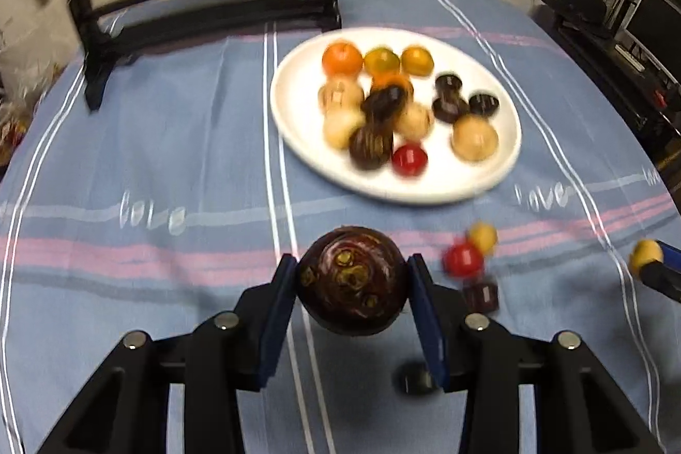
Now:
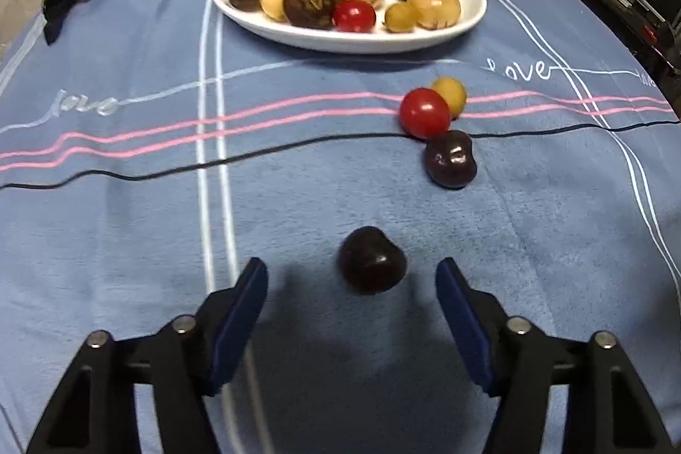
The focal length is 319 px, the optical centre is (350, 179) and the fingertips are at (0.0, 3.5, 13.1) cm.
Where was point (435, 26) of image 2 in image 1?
[476, 161]
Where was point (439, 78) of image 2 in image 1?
[476, 220]
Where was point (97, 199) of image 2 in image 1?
[179, 314]
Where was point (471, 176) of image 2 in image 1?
[494, 309]
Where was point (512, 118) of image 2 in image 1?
[531, 252]
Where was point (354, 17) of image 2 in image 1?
[410, 163]
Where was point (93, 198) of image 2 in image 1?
[174, 312]
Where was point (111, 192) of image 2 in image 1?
[193, 311]
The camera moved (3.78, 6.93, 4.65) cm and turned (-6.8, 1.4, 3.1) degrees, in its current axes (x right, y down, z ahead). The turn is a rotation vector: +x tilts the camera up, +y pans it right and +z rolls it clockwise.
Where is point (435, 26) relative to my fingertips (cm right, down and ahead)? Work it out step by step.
Same point in image 1: (476, 161)
Lens distortion: too large to triangulate
Depth by eye ≈ 23.3 cm
Right of the camera ≈ 7.0 cm
Down from the camera ≈ -12.5 cm
Offset = (right, down, depth) - fingertips = (7.0, -12.5, 23.3) - (0.0, 3.5, 13.1) = (7.0, -16.0, 10.2) cm
Between the fingers? no
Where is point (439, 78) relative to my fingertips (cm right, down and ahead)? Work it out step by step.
Same point in image 1: (476, 220)
Lens distortion: too large to triangulate
Depth by eye ≈ 20.1 cm
Right of the camera ≈ 6.0 cm
Down from the camera ≈ -6.8 cm
Offset = (right, down, depth) - fingertips = (6.0, -6.8, 20.1) - (0.0, 3.5, 13.1) = (6.0, -10.3, 7.0) cm
Between the fingers? no
